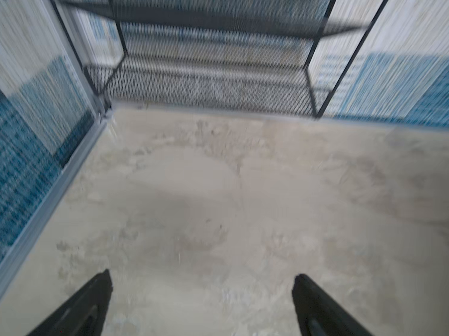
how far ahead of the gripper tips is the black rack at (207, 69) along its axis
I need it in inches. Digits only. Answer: 13.3
